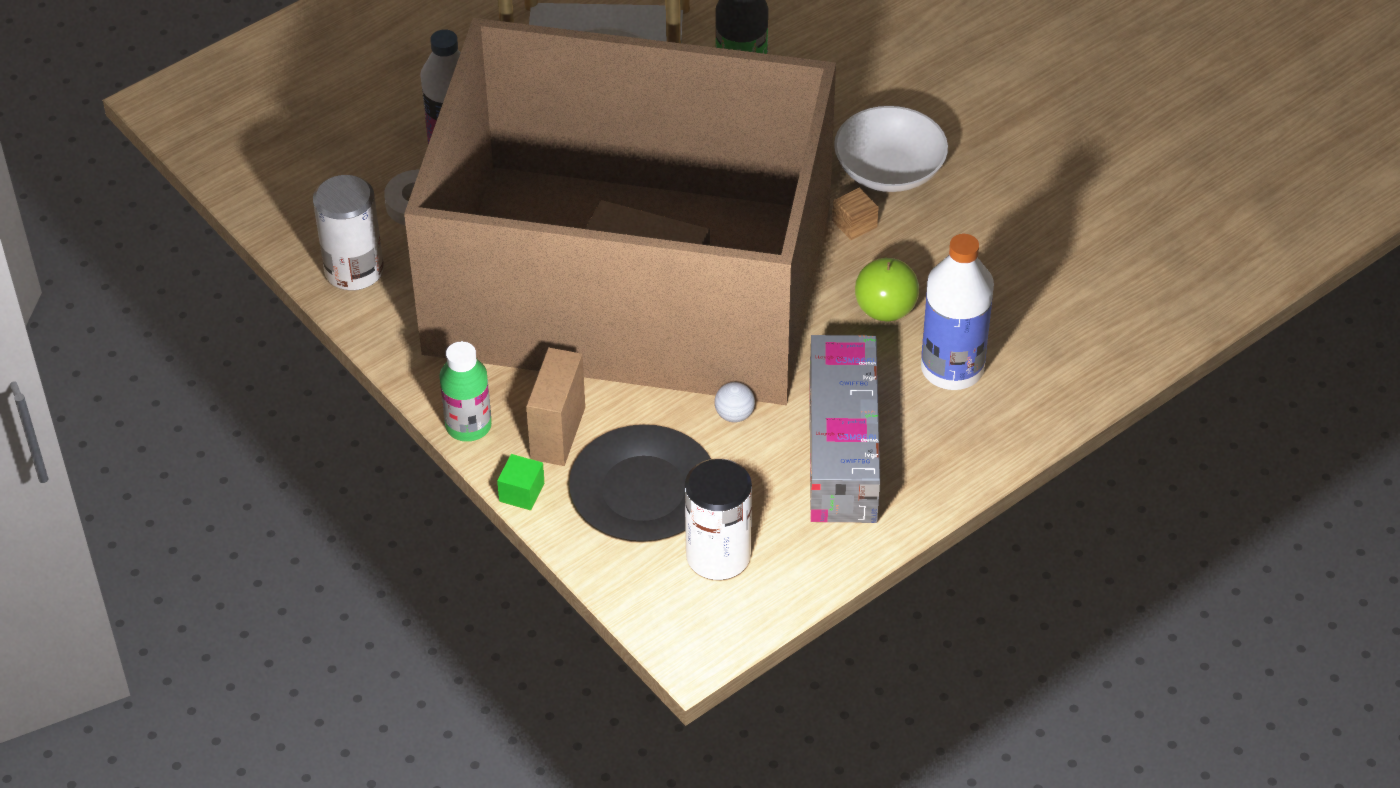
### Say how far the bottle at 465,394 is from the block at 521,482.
0.11 metres.

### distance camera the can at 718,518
2.75 metres.

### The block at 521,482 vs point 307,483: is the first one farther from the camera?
No.

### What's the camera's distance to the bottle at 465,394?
2.90 metres.

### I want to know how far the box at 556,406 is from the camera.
2.87 metres.

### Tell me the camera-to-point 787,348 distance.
2.91 metres.

